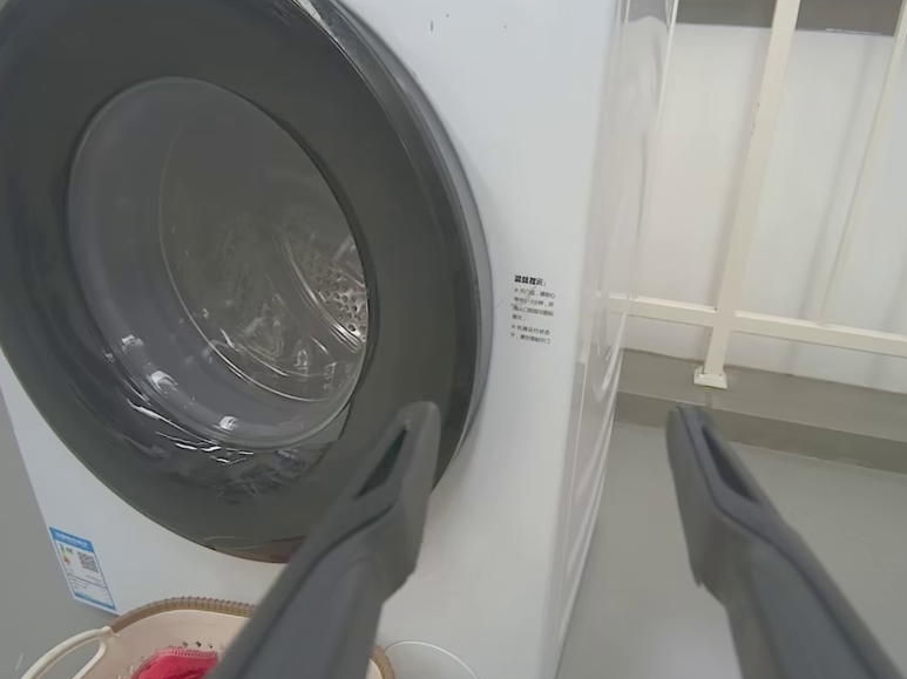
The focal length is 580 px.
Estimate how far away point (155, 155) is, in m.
0.485
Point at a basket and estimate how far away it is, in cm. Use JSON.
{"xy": [188, 622], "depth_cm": 54.9}
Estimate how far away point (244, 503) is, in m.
0.490
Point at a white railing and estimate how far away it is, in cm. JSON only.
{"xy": [725, 319], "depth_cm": 121.5}
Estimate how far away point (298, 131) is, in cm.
38.2
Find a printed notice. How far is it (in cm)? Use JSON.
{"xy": [532, 311], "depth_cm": 39.9}
